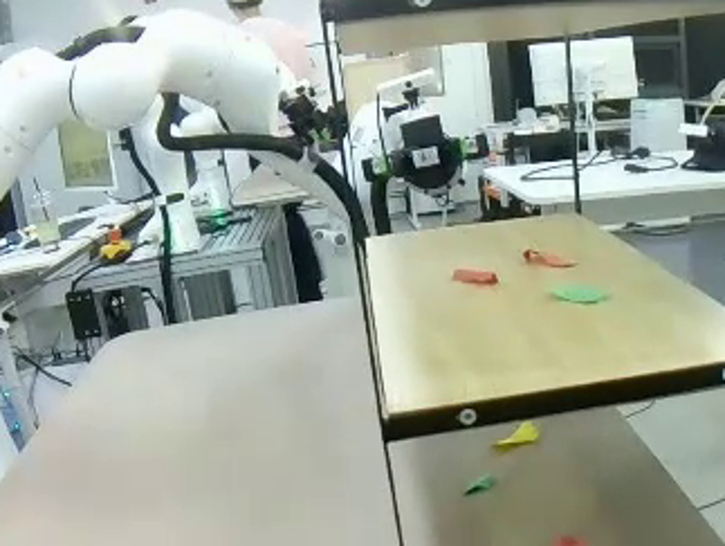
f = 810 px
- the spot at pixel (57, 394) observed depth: 2.57 m
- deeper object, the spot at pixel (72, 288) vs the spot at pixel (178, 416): the spot at pixel (72, 288)
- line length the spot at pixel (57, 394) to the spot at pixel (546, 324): 2.43 m
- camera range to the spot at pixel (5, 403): 2.52 m
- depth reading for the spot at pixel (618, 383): 0.35 m
